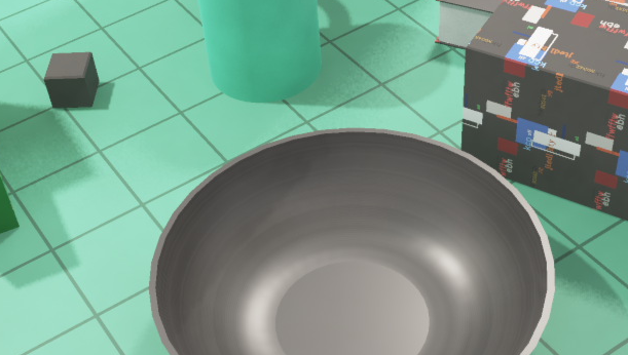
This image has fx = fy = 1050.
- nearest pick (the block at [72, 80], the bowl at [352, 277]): the bowl
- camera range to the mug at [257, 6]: 22 in
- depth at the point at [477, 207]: 20 in
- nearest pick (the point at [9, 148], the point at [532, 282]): the point at [532, 282]
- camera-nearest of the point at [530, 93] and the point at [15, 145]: the point at [530, 93]
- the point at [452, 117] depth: 23 in
